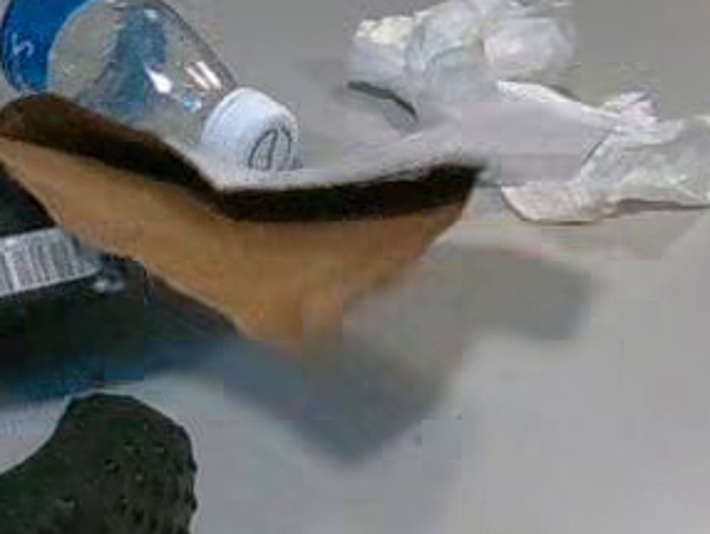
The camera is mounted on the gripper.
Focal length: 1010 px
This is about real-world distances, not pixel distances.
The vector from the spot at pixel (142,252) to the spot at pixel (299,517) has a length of 62 mm.
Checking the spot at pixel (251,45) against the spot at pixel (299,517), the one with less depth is the spot at pixel (299,517).
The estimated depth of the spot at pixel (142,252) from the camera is 202 mm.
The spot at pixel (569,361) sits 251 mm from the camera.
